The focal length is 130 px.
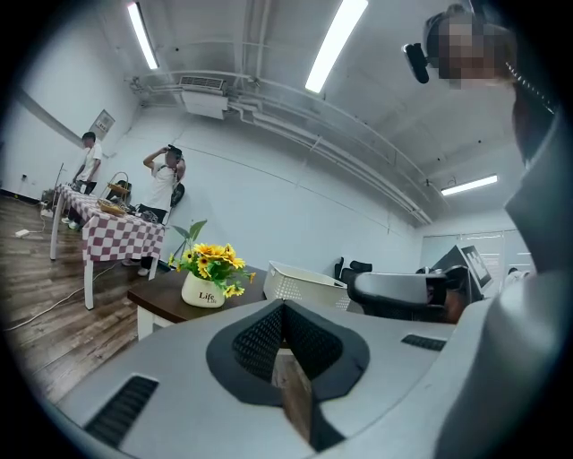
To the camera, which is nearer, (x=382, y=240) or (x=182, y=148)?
(x=182, y=148)

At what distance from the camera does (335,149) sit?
1889 mm

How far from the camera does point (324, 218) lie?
235.1 cm

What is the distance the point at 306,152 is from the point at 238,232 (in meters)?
1.936

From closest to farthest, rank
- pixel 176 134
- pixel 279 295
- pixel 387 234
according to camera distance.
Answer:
1. pixel 279 295
2. pixel 176 134
3. pixel 387 234

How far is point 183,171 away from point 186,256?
5.863ft

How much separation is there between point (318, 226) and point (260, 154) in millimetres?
1630

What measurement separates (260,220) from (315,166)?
1.464 metres

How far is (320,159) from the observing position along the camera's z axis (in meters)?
2.441

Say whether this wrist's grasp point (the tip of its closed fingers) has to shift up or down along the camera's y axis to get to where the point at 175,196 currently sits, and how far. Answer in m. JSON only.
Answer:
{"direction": "up", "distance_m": 0.513}

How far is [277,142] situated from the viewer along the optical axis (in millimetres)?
2281

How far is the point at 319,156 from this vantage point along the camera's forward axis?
2.438 m

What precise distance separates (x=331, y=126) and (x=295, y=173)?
103.9 centimetres

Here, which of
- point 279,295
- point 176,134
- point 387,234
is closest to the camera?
point 279,295

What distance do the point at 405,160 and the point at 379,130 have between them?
96.7cm

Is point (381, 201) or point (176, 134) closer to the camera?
point (176, 134)

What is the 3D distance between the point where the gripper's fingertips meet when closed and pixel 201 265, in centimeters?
28.2

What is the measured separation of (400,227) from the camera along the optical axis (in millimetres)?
2802

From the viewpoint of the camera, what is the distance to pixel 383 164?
2.585 m

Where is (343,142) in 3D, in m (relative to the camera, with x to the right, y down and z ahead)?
(1.200, -1.826, 2.408)

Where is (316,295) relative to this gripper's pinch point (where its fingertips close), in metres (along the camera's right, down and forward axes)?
(0.098, 0.173, 0.322)

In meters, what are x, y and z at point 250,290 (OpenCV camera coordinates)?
(-0.158, 0.269, 0.561)

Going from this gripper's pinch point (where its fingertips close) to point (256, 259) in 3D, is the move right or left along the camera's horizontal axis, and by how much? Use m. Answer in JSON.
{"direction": "left", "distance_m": 0.467}

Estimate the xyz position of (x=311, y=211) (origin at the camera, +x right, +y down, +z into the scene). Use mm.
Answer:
(440, -320, 2308)

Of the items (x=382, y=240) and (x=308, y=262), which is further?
(x=382, y=240)

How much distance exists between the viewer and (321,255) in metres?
2.277

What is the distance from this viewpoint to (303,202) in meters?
2.296
